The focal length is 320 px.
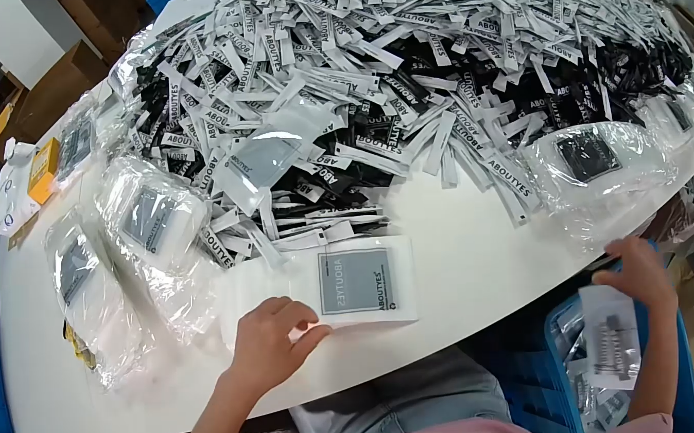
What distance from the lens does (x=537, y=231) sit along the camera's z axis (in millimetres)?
433

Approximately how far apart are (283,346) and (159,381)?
0.315m

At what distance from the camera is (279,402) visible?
1.251ft

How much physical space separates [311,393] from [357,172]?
0.325 m

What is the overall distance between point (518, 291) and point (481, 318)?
7.2cm

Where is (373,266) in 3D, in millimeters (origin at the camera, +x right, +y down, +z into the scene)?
(37, 68, 426)

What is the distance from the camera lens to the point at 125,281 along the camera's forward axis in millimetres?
458

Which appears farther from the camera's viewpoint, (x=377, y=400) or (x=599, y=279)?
(x=377, y=400)

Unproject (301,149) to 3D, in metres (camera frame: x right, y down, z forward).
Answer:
(-0.066, -0.100, 0.454)

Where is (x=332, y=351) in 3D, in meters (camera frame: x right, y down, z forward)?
(-0.019, 0.179, 0.395)

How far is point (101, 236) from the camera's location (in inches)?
19.46

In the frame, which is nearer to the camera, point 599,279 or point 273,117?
point 599,279

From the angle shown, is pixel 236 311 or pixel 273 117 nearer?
pixel 236 311

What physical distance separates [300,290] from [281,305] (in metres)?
0.092

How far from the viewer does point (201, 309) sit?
0.409 metres

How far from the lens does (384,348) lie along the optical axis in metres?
0.395

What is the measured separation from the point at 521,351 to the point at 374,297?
17.85 inches

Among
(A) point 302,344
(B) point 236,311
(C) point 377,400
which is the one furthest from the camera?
(C) point 377,400

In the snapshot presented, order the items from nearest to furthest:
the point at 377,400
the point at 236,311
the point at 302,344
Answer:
the point at 302,344, the point at 236,311, the point at 377,400

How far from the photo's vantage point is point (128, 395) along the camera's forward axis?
395mm

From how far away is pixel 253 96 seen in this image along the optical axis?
53.2 centimetres

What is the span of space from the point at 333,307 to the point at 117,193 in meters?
0.444

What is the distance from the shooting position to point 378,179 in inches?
19.56
